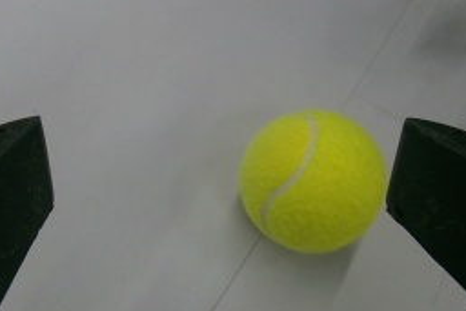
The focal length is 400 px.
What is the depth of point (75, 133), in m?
0.22
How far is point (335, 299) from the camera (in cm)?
19.9
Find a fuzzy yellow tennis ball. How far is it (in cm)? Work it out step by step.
Location: (314, 179)
Opposite edges: (262, 130), (364, 232)
Size in the image = √((364 − 262)² + (232 − 130)²) = 144 px
Real size ≈ 6.2 cm
Depth = focal length × real size ÷ size in the image = 400 × 6.2 ÷ 144 = 17.2 cm
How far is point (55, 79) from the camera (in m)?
0.24
